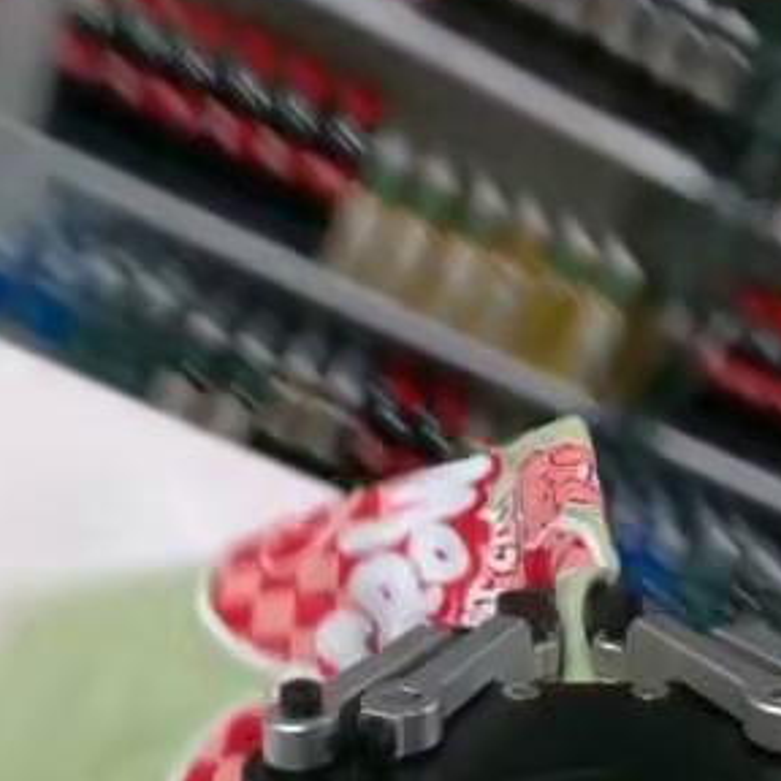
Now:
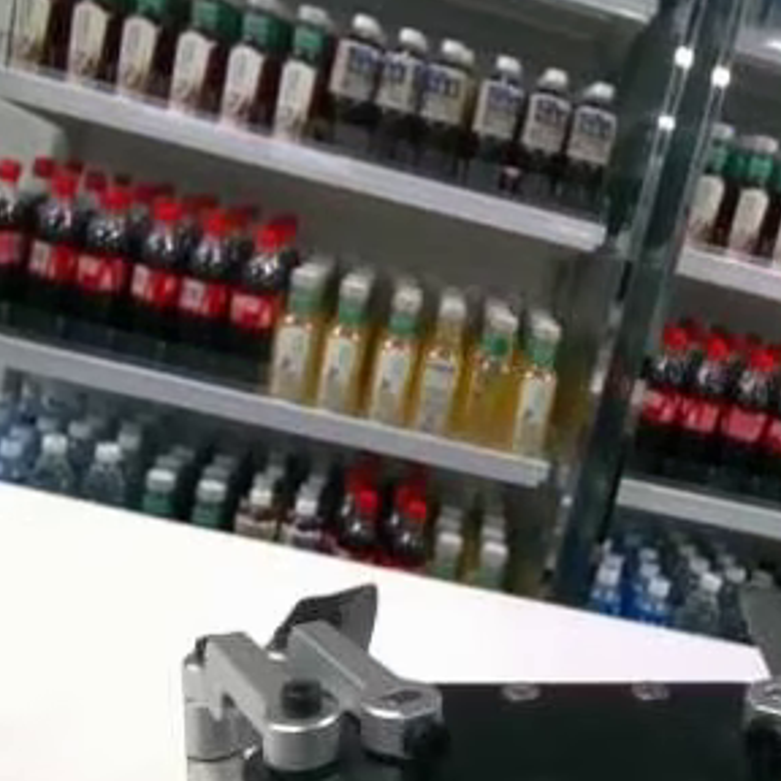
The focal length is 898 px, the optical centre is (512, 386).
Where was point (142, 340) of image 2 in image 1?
[210, 184]
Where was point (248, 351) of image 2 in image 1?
[314, 218]
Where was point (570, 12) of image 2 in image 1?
out of view
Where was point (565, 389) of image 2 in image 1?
[633, 329]
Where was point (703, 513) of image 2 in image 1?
[728, 475]
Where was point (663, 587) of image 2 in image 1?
[675, 538]
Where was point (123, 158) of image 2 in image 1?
out of view
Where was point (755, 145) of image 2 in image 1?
out of view
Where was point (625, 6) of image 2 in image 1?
out of view
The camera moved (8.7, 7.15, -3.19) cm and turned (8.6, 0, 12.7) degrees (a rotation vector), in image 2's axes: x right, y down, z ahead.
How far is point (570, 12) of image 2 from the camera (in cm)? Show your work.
Same point in image 1: out of view, so can't triangulate
Depth ≈ 135.7 cm
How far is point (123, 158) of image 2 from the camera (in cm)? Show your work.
Same point in image 1: out of view, so can't triangulate
Depth ≈ 151.3 cm
